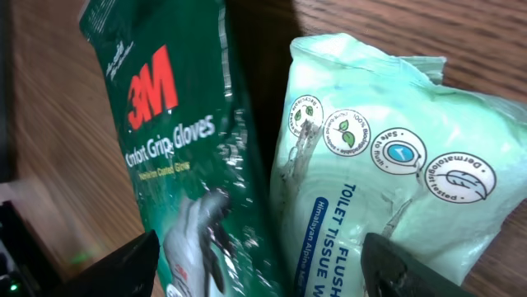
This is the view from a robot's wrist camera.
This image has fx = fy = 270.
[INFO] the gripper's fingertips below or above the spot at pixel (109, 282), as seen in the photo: above
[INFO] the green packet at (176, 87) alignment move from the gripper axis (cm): 4 left; 5 up
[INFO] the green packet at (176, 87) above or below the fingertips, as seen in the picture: above
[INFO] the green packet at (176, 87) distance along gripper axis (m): 0.04
